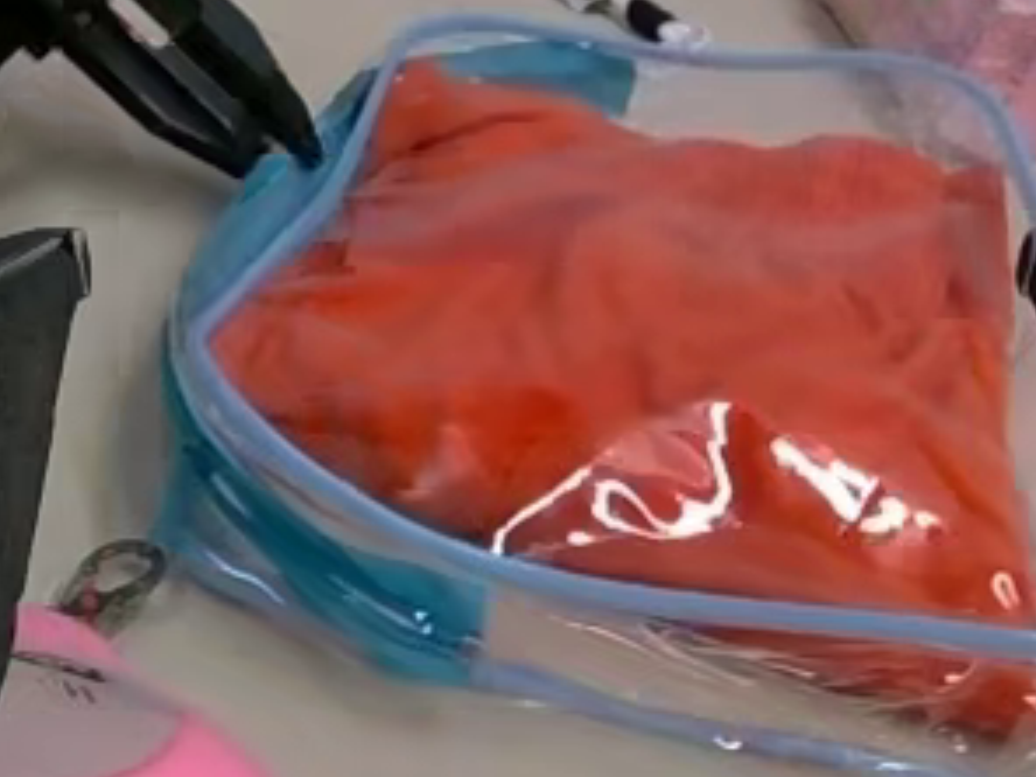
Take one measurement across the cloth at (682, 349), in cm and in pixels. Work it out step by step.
Actual span ≈ 17.1 cm
Opposite edges: (275, 280), (1007, 404)
Span in the image = √((1007 - 275)² + (404 - 280)²) = 742 px
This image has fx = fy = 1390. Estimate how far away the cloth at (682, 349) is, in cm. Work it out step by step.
Depth = focal length × actual span / span in the image = 1390 × 17.1 / 742 = 32.0 cm
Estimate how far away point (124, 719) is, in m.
0.16
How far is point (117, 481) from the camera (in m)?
0.28
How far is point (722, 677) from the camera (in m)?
0.25
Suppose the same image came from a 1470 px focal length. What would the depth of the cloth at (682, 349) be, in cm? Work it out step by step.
Depth = focal length × actual span / span in the image = 1470 × 17.1 / 742 = 33.9 cm
